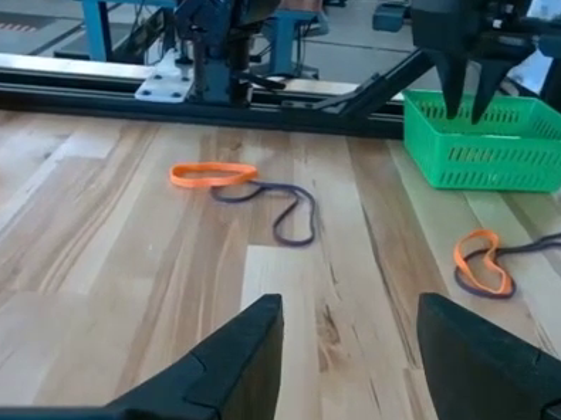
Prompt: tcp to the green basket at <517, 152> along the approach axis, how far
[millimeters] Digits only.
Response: 296

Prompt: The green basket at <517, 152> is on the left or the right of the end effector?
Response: right

